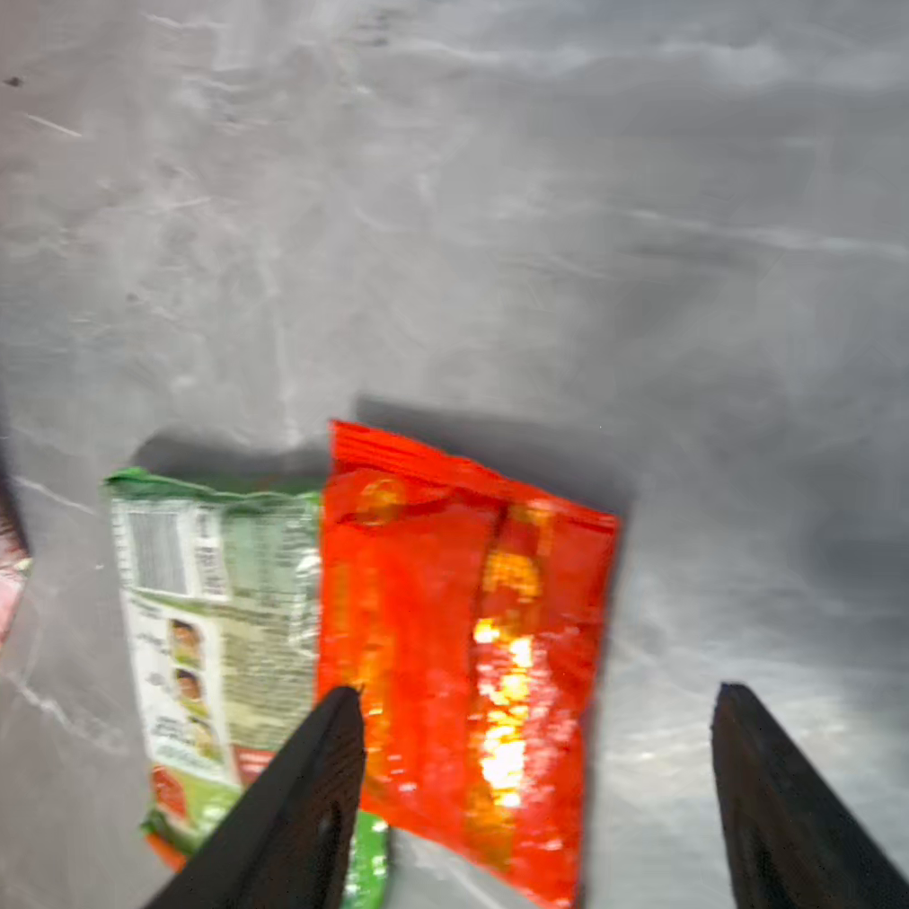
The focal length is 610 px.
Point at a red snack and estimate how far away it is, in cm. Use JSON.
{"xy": [463, 561], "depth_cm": 14.3}
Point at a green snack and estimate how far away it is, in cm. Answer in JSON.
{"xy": [217, 554], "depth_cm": 18.9}
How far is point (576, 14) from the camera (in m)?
0.134
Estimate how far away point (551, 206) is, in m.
0.140
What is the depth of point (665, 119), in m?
0.126
